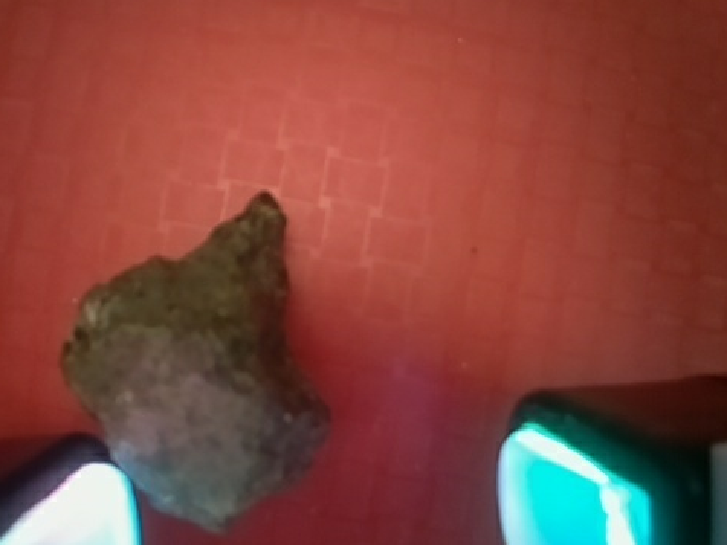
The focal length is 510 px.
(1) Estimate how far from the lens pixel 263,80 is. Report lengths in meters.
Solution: 0.083
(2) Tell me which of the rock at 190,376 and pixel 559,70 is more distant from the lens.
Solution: pixel 559,70
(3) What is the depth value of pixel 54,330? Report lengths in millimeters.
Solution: 77
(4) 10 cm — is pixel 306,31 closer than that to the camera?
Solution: yes
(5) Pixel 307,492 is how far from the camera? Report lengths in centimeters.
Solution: 8.0
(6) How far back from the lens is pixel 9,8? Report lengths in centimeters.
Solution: 7.8
